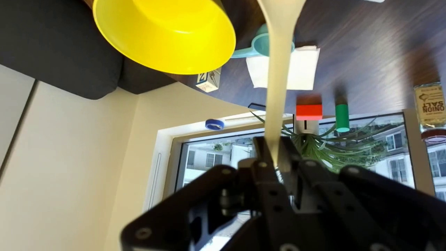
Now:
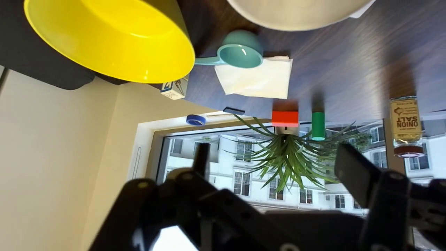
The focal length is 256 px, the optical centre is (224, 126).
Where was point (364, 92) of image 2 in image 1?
[388, 80]
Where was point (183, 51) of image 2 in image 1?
[223, 42]
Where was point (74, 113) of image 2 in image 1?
[97, 122]
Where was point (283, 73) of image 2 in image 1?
[310, 62]
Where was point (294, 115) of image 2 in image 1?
[318, 109]
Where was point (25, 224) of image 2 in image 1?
[53, 228]
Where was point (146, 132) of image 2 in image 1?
[165, 138]
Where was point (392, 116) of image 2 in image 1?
[417, 103]
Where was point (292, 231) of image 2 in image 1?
on the gripper
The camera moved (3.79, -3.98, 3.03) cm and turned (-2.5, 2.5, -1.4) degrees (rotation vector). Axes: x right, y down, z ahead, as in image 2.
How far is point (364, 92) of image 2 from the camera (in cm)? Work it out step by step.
In image 1: (388, 80)
Lens distortion: small
With the camera's turn undone = (388, 80) rotated by (2.5, -2.5, 1.4) degrees = (375, 74)
Parallax in y = 74 - 92 = -18 px
Pixels from centre = 74 - 126 = -52 px
Depth = (focal length × move down - pixels from centre × move ahead) / parallax = (256 × (-3.98) - (-52) × 3.03) / (-18) = (-1018.88 - (-157.56)) / (-18) = -861.32 / (-18) = 47.9 cm
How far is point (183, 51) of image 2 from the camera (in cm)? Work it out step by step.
In image 1: (223, 42)
Lens distortion: small
With the camera's turn undone = (223, 42) rotated by (2.5, -2.5, 1.4) degrees = (214, 29)
Parallax in x = 214 - 183 = 31 px
Pixels from centre = 214 - 224 = -10 px
Depth = (focal length × move right - pixels from centre × move ahead) / parallax = (256 × 3.79 - (-10) × 3.03) / 31 = (970.24 - (-30.3)) / 31 = 1000.54 / 31 = 32.3 cm
